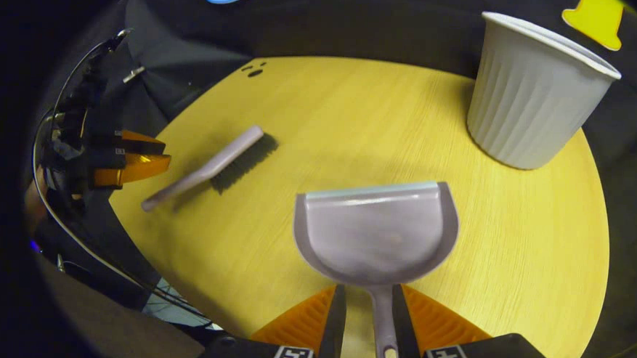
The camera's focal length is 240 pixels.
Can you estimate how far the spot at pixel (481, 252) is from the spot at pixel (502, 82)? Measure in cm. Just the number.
24.7
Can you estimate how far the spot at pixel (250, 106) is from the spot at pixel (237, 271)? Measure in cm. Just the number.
40.7
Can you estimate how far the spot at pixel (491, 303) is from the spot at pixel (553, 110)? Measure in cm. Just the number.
27.5
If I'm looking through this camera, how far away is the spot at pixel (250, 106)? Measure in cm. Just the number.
51.1
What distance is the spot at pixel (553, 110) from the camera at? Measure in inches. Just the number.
6.0
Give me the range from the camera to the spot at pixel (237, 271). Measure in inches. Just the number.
11.0
